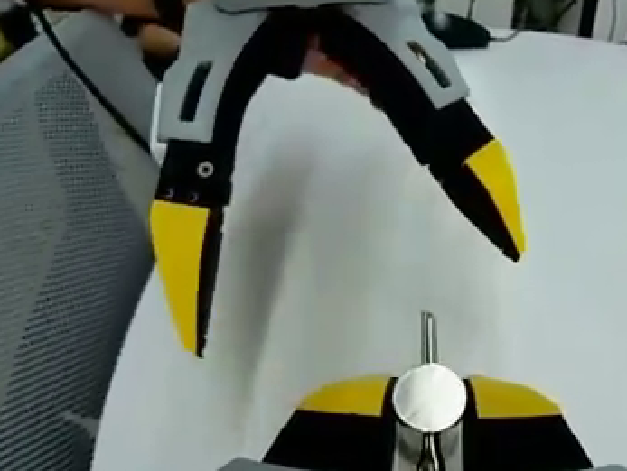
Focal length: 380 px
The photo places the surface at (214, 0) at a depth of 127 millimeters.
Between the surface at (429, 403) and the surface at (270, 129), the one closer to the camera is the surface at (429, 403).
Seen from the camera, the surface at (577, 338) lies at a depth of 145 millimeters.
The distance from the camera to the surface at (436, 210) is 220 millimeters.
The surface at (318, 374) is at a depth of 167 millimeters.
